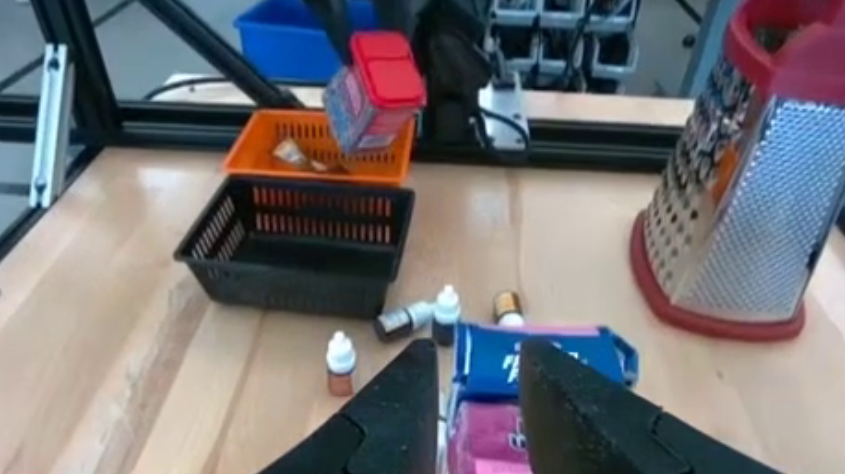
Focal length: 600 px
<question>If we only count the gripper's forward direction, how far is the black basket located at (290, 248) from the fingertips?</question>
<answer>37.5 cm</answer>
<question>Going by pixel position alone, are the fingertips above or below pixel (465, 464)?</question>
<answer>above</answer>
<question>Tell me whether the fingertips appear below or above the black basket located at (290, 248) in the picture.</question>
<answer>below</answer>
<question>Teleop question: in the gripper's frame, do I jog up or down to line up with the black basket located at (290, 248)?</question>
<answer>down</answer>
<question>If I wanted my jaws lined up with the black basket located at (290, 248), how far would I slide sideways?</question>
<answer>left 11.7 cm</answer>
